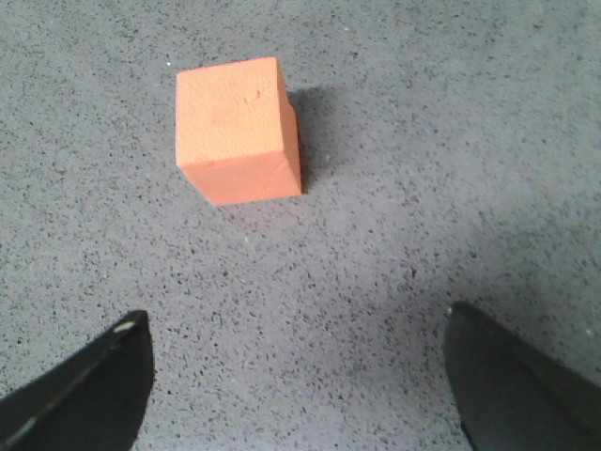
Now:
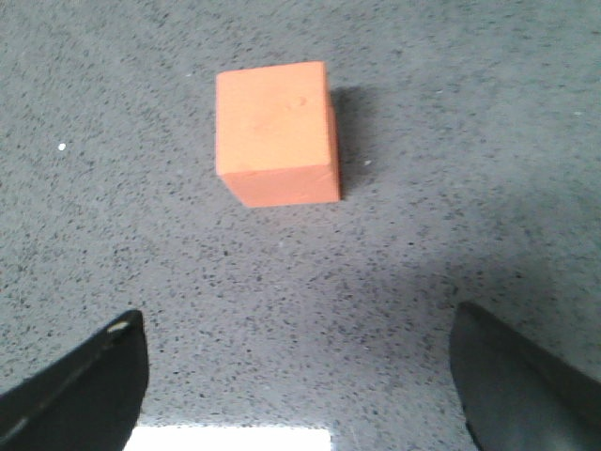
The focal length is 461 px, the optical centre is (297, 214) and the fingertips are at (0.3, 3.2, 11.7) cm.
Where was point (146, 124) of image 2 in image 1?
[115, 132]
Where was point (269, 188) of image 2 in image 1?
[231, 181]
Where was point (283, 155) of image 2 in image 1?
[239, 143]
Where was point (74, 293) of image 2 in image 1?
[44, 299]
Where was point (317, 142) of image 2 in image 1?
[272, 130]
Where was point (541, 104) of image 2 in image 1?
[488, 94]
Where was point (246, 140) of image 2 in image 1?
[204, 132]
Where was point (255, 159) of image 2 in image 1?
[213, 149]
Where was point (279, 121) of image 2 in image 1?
[235, 113]
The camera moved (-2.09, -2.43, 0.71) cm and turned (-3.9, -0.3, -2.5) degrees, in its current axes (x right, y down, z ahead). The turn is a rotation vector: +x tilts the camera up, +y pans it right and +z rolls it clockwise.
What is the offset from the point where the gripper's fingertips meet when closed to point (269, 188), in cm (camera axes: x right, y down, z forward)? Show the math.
In image 1: (231, 181)
Lens distortion: small
Without the rotation = (231, 181) rotated by (3.9, 0.3, 2.5) degrees = (235, 146)
Shift in y = 146 − 188 = -42 px
Pixels from centre = 146 − 214 = -68 px
Depth = (focal length × move down − pixels from centre × move ahead) / shift = (461 × (-2.43) − (-68) × 0.71) / (-42) = (-1120.23 − (-48.28)) / (-42) = -1071.95 / (-42) = 25.5 cm
Right of the camera = (x − centre x) × depth / focal length = (269 − 297) × 25.5 / 461 = -1.5 cm
Down from the camera = (y − centre y) × depth / focal length = (188 − 214) × 25.5 / 461 = -1.4 cm
Offset = (right, down, depth) − fingertips = (-1.5, -1.4, 25.5) − (0.3, 3.2, 11.7) = (-1.8, -4.6, 13.8) cm
If I closed now, would that point be between the fingertips? no
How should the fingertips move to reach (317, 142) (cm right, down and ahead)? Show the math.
In image 1: (272, 130)
Lens distortion: small
Without the rotation = (272, 130) rotated by (3.9, 0.3, 2.5) degrees = (278, 96)
Shift in y = 96 − 142 = -46 px
Pixels from centre = 96 − 214 = -118 px
Depth = (focal length × move down − pixels from centre × move ahead) / shift = (461 × (-2.43) − (-118) × 0.71) / (-46) = (-1120.23 − (-83.78)) / (-46) = -1036.45 / (-46) = 22.5 cm
Right of the camera = (x − centre x) × depth / focal length = (317 − 297) × 22.5 / 461 = 1.0 cm
Down from the camera = (y − centre y) × depth / focal length = (142 − 214) × 22.5 / 461 = -3.5 cm
Offset = (right, down, depth) − fingertips = (1.0, -3.5, 22.5) − (0.3, 3.2, 11.7) = (0.7, -6.7, 10.8) cm
If I closed now, would that point be between the fingertips? no
